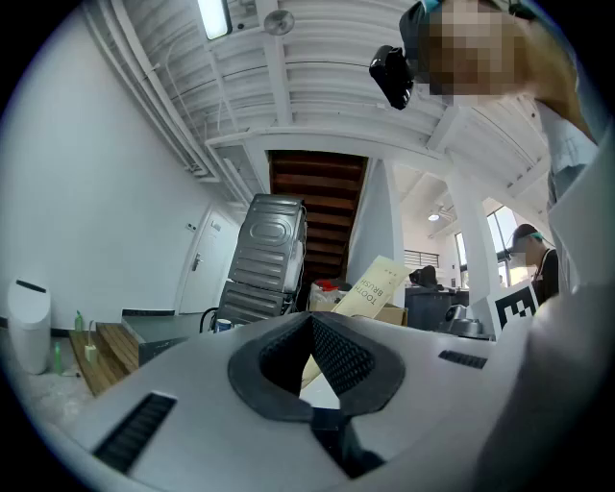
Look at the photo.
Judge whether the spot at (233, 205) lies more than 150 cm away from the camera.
Yep
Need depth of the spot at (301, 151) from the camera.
I'd say 175 cm.
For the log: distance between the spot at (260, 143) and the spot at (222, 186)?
Roughly 151 cm in a straight line.
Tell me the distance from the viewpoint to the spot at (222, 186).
247 cm from the camera.
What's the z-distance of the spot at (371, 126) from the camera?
Looks like 128 cm.
